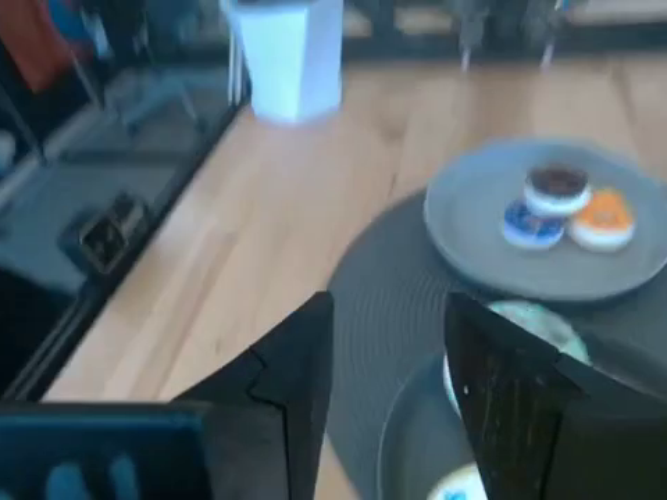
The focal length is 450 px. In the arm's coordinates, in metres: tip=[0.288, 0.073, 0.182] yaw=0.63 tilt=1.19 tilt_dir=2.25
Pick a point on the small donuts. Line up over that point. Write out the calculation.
Small donuts: pixel (555, 181)
Where the gripper would land: below the picture
Offset right in the picture ≈ 0.142 m
Offset up in the picture ≈ 0.238 m
Picture right, in the arm's axes = (cos(yaw), sin(yaw)) = (cos(0.63), sin(0.63)) = (0.808, 0.589)
Picture up, in the arm's axes = (-sin(yaw), cos(yaw)) = (-0.589, 0.808)
Move = offset right · picture right + offset up · picture up = 0.142 · (0.808, 0.589) + 0.238 · (-0.589, 0.808) = (-0.025, 0.276) m
Goal = tip + move = (0.288, 0.073) + (-0.025, 0.276) = (0.263, 0.349) m
Distance to move = √((-0.025)² + 0.276²) = 0.277 m
Lined up to begin with (within 0.02 m)? 0.277 ≥ 0.02, so no
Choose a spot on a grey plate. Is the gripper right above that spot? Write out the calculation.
Grey plate: pixel (627, 257)
Where the gripper would land: below the picture
Offset right in the picture ≈ 0.183 m
Offset up in the picture ≈ 0.180 m
Picture right, in the arm's axes = (cos(yaw), sin(yaw)) = (cos(0.63), sin(0.63)) = (0.808, 0.589)
Picture up, in the arm's axes = (-sin(yaw), cos(yaw)) = (-0.589, 0.808)
Move = offset right · picture right + offset up · picture up = 0.183 · (0.808, 0.589) + 0.180 · (-0.589, 0.808) = (0.042, 0.253) m
Goal = tip + move = (0.288, 0.073) + (0.042, 0.253) = (0.330, 0.326) m
Distance to move = √(0.042² + 0.253²) = 0.256 m
Lined up (within 0.02 m)? 0.256 ≥ 0.02, so no
